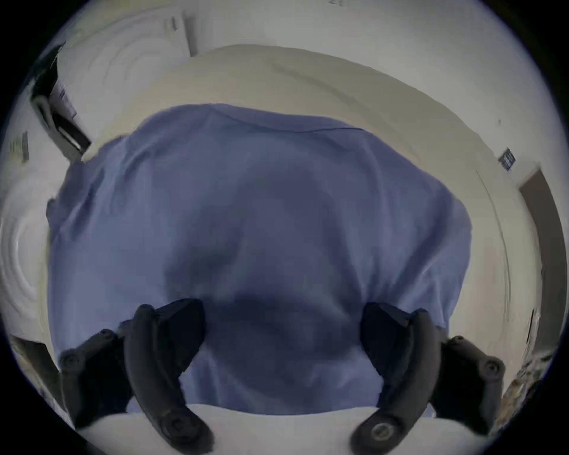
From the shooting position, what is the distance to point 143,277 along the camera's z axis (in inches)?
3.71

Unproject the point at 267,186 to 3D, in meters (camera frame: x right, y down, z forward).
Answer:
(-0.013, -0.031, 0.122)

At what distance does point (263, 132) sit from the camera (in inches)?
5.63

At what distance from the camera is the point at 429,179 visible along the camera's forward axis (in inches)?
5.09

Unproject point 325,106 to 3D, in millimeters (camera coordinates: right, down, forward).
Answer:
(49, -148, 165)

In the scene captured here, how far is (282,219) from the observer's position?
11.2cm

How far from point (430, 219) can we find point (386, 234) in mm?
58

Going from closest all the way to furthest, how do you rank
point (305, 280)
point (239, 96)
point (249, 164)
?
1. point (305, 280)
2. point (249, 164)
3. point (239, 96)

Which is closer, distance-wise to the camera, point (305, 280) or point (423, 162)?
point (305, 280)

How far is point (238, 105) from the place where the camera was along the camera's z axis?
160 mm

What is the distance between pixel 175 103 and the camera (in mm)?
172

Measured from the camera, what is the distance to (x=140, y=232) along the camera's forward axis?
102mm

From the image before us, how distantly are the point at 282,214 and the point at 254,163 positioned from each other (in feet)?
0.170

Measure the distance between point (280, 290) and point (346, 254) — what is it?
48 mm

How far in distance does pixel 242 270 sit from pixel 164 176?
0.357 ft

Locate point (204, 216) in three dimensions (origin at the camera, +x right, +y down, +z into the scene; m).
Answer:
(-0.057, -0.008, 0.110)

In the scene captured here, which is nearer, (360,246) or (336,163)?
(360,246)

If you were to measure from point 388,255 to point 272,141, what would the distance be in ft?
0.438

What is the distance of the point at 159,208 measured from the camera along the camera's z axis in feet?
0.358

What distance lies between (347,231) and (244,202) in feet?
0.243

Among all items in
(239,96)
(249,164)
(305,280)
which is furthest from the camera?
(239,96)

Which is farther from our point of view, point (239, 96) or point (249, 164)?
point (239, 96)

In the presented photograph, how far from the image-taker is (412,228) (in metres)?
0.111
